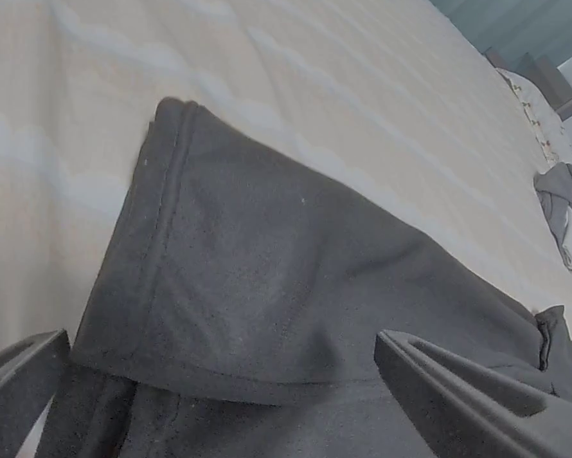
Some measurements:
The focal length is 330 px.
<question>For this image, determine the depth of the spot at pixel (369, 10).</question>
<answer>It's 0.401 m away.</answer>
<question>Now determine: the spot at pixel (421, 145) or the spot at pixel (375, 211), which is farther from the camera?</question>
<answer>My answer is the spot at pixel (421, 145).</answer>
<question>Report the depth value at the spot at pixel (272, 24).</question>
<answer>Approximately 0.219 m.</answer>
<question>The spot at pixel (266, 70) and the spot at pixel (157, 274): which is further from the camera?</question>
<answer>I think the spot at pixel (266, 70).</answer>
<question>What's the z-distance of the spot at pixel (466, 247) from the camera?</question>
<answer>It's roughly 0.281 m from the lens.</answer>
